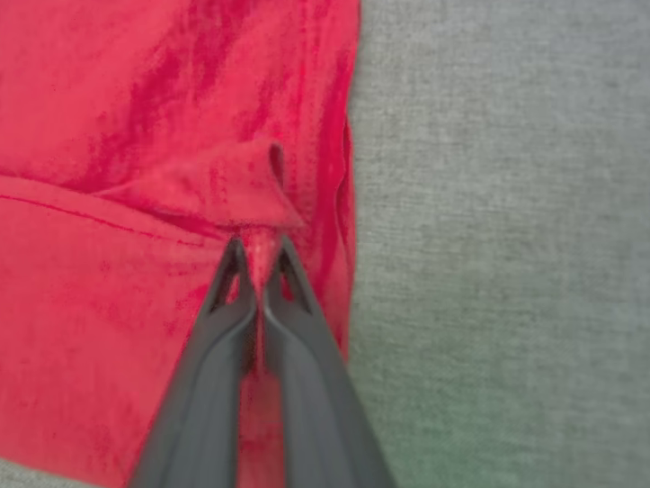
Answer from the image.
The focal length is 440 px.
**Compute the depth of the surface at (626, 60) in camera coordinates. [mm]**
138 millimetres

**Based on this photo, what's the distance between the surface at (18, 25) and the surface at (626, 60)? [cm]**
20 centimetres

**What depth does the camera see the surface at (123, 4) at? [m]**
0.14 metres

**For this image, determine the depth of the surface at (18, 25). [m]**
0.14 metres

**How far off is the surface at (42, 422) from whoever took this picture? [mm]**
113 millimetres

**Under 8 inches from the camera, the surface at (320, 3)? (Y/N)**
Y

